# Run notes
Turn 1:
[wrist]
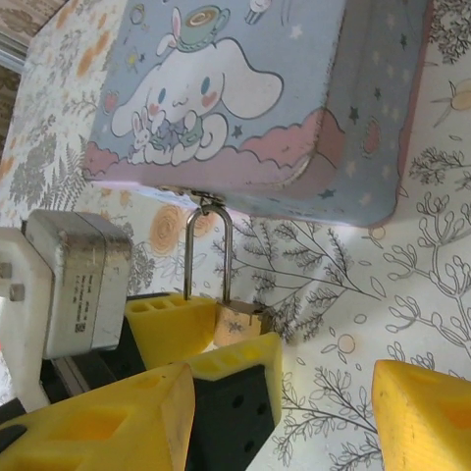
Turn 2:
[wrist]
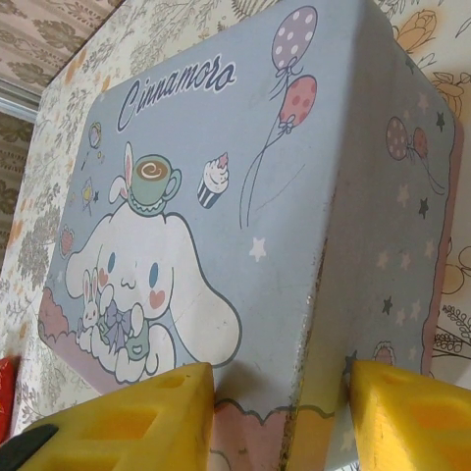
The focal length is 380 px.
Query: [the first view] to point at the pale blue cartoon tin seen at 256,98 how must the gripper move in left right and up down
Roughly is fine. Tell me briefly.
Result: Just 1 cm left and 6 cm up.
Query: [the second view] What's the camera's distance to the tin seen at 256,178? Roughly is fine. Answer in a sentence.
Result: It's roughly 10 cm from the lens.
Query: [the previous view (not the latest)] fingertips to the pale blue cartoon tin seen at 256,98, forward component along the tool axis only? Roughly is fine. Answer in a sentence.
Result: That'd be 8 cm.
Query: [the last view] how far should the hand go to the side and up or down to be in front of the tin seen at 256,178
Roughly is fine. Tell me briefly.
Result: 1 cm left and 4 cm up, then it's aligned.
